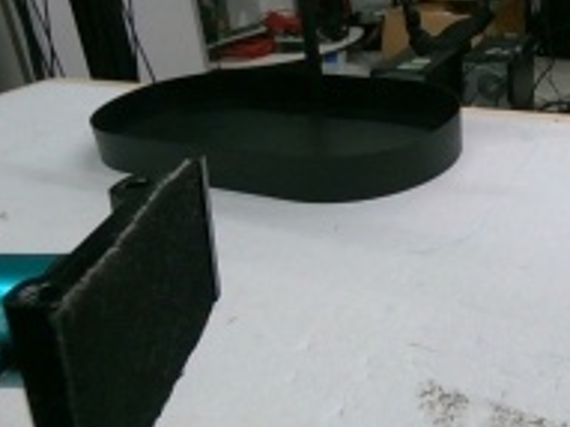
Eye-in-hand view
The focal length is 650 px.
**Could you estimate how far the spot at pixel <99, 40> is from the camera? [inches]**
It's about 60.2 in away.

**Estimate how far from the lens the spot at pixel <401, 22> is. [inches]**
It's 105.3 in away.

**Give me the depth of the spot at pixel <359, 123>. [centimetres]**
I'd estimate 50.2 cm.

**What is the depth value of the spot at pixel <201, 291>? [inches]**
Estimated at 4.0 in.

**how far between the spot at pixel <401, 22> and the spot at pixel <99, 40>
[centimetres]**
The distance is about 151.7 cm.

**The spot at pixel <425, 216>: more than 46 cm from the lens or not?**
no

